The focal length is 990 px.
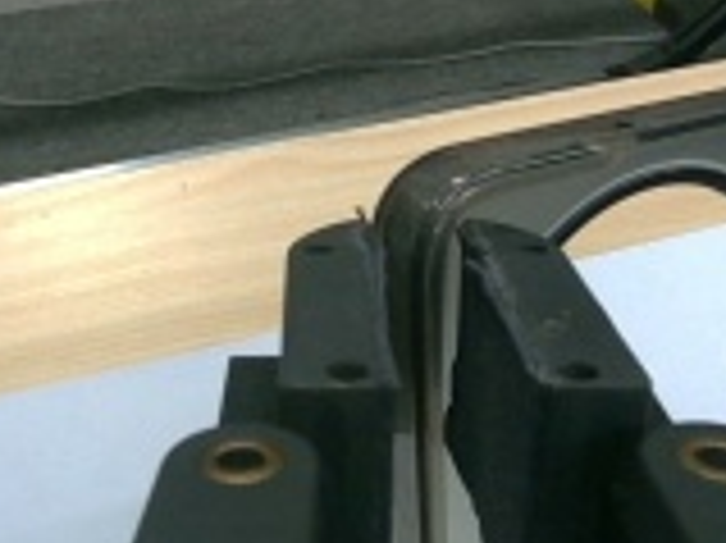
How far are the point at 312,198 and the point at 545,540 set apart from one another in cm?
27.5

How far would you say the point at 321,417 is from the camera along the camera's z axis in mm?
77

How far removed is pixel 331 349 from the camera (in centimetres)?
8.2

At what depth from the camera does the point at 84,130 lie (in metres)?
1.335

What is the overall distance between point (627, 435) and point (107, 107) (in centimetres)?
136.7

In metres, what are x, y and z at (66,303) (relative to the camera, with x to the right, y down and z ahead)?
(-0.093, 0.010, 0.307)

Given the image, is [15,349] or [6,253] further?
[6,253]

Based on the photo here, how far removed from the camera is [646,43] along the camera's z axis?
1.579 metres

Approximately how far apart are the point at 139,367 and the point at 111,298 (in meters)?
0.049

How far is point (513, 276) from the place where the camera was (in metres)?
0.092

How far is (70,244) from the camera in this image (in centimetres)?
32.4

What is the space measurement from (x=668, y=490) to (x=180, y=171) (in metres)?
0.302

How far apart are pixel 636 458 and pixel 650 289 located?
0.240 metres

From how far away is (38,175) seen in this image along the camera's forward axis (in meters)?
1.272

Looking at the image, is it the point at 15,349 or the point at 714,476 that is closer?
the point at 714,476

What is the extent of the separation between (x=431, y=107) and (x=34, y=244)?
1.146 meters

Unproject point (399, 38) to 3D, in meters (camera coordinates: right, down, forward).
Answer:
(0.056, -0.362, 1.530)

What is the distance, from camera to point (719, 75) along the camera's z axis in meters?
0.422

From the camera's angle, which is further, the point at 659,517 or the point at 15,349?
the point at 15,349

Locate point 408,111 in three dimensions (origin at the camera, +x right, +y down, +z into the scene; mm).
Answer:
(64, -229, 1416)

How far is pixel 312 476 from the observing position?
0.069 m

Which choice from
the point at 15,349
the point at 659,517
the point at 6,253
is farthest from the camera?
the point at 6,253

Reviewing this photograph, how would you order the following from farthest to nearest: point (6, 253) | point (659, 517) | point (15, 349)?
point (6, 253) > point (15, 349) > point (659, 517)
